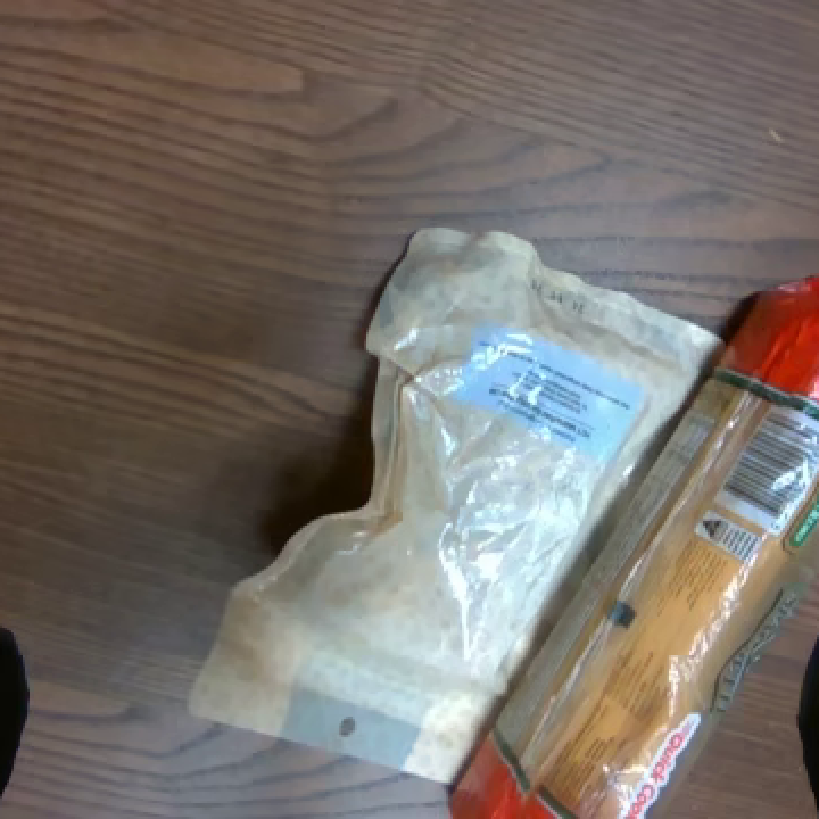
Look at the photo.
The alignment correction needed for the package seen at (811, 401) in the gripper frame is 15.2 centimeters right and 4.4 centimeters down.
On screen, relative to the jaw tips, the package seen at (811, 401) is higher.
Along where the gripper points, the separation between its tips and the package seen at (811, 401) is 17.6 centimeters.
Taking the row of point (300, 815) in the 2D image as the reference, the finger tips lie above it.
